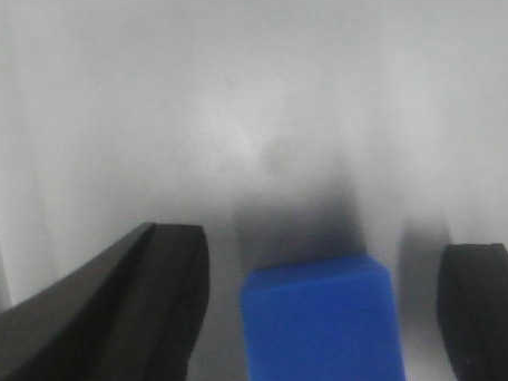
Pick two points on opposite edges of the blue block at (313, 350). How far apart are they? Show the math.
Real span: about 3.4 cm
Opposite edges: (248, 359), (399, 339)
Span in pixels = sqrt((399 - 248)^2 + (359 - 339)^2) = 152 px
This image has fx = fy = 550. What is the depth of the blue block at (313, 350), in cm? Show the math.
Distance from the camera = focal length * real span / span in pixels = 550 * 3.4 / 152 = 12.3 cm
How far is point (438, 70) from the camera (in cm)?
15.4
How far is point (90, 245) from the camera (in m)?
0.151
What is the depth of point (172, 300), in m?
0.094
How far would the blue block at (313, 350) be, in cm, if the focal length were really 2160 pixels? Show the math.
Distance from the camera = focal length * real span / span in pixels = 2160 * 3.4 / 152 = 48.3 cm
